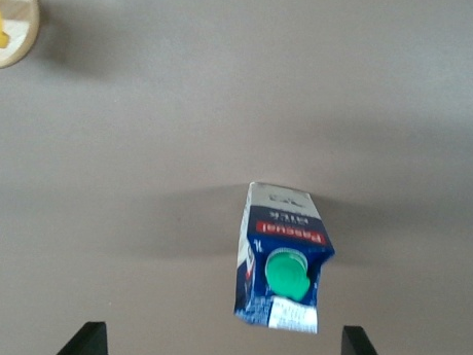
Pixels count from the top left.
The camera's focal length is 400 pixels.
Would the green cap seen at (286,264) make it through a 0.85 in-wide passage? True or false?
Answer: false
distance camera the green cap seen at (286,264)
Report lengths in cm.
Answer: 30.3
